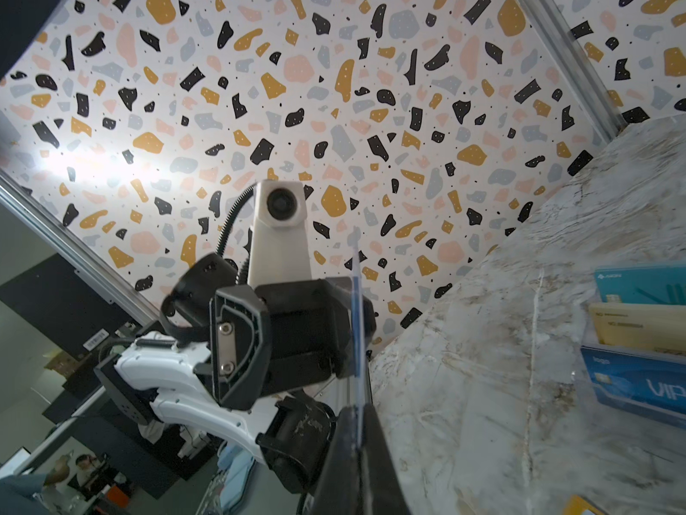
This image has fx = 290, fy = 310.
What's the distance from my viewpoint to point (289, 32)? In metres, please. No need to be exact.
Estimated at 0.59 metres.
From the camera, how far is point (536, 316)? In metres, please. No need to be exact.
The depth is 0.39 metres.
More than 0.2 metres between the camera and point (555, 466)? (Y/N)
Y
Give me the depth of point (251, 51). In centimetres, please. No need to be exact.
About 60 centimetres.
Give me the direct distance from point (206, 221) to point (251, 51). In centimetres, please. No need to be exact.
That's roughly 35 centimetres.
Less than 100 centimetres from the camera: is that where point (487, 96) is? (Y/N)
Y
